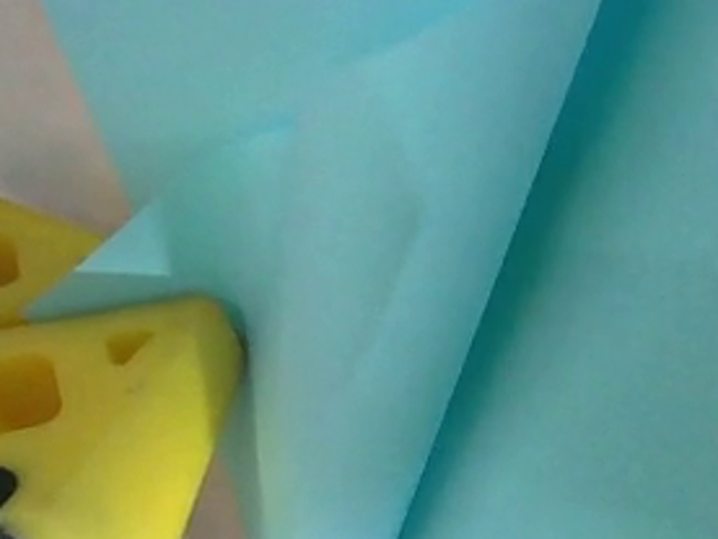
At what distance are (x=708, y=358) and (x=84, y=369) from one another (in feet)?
0.220

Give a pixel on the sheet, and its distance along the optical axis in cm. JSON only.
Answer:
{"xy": [623, 294], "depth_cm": 9.0}

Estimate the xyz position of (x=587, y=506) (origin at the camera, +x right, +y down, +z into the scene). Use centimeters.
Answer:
(2.3, 2.4, 10.3)

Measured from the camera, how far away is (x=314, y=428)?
0.123 meters

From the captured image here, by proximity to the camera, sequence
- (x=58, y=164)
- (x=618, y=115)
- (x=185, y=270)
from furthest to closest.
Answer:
(x=58, y=164) > (x=185, y=270) > (x=618, y=115)

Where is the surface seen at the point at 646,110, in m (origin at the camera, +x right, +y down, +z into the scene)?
(0.023, -0.013, 0.082)

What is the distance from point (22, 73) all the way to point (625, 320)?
0.332 ft

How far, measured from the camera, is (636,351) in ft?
0.299

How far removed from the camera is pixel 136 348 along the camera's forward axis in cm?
12.0

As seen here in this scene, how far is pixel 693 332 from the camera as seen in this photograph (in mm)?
86

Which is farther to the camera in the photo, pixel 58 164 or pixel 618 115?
pixel 58 164

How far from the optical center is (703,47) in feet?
0.252

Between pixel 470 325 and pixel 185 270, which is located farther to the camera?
pixel 185 270

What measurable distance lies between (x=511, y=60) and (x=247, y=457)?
7.3cm

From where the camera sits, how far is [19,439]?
10.7 cm

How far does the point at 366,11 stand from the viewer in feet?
0.326

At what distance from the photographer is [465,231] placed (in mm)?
99

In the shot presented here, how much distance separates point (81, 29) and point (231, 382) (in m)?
0.051
